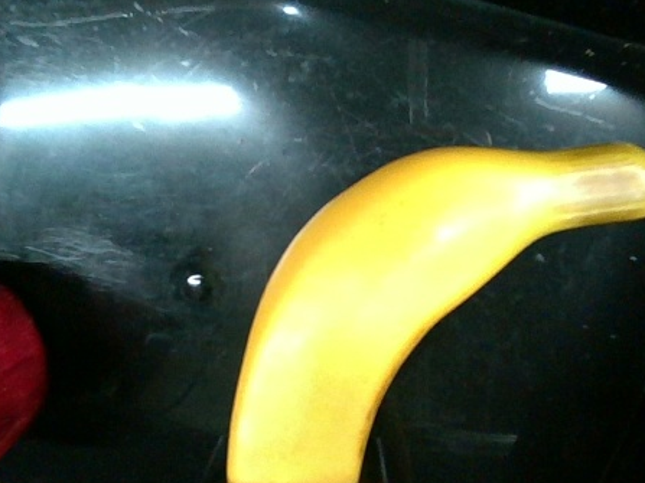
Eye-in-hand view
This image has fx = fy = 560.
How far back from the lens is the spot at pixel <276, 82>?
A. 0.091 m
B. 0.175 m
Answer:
B. 0.175 m
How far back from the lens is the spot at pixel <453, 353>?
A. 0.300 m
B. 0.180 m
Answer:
B. 0.180 m
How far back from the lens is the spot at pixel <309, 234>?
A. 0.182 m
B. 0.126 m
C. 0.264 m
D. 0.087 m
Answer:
B. 0.126 m
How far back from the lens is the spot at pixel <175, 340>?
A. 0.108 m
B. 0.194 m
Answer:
B. 0.194 m
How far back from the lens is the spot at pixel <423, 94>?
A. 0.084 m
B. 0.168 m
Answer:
B. 0.168 m
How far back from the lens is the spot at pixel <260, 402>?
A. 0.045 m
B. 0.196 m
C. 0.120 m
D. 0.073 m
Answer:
C. 0.120 m
